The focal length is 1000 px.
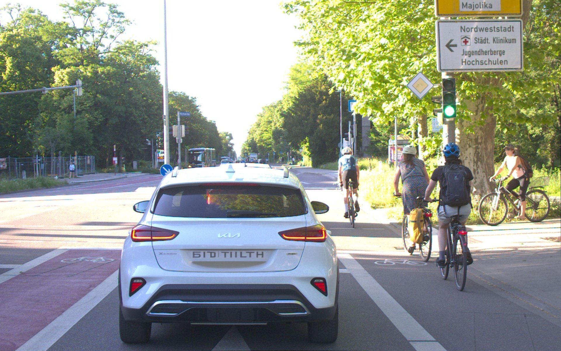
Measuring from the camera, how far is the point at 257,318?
7.54 m

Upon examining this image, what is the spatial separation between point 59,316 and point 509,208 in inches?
531

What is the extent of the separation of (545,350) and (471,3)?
42.7 feet

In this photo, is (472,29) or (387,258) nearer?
(387,258)

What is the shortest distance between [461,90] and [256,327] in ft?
52.7

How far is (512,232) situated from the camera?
20063 millimetres

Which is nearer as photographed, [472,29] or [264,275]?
[264,275]

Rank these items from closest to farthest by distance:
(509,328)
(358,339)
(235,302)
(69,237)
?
(235,302), (358,339), (509,328), (69,237)

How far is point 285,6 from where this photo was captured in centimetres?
2439

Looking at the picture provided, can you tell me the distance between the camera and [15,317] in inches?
386

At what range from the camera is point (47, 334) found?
8921 millimetres

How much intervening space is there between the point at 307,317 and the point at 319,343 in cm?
56

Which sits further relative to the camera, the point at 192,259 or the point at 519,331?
the point at 519,331

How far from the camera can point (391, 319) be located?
9.88 metres

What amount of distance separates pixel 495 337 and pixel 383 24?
13265 millimetres

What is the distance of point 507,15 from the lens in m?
20.4

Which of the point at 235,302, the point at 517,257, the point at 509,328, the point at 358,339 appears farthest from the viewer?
the point at 517,257

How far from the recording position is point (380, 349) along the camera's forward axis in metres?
8.40

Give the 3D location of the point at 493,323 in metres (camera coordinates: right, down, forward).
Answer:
(2.08, 1.45, 9.67)

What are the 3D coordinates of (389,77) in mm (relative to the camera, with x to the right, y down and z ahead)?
(2446, -2070, 22098)

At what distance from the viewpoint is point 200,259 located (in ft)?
24.6

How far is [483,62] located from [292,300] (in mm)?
13790

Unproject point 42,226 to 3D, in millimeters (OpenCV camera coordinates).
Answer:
(-5343, 1221, 22657)
